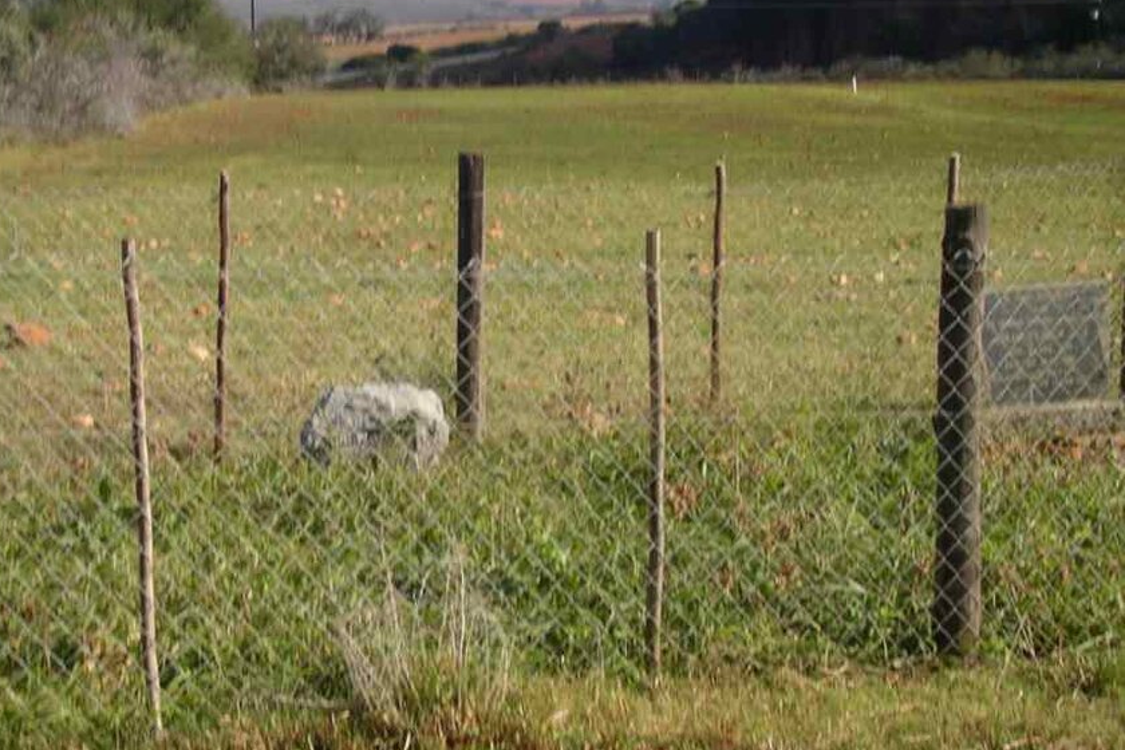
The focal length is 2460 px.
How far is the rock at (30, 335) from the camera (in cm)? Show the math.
Edge pixels: (4, 335), (51, 335)
Physical size ≈ 28.5 cm
Size in the image = 51 − 4 = 47 px
Depth = focal length × physical size / size in the image = 2460 × 28.5 / 47 = 1491.7 cm
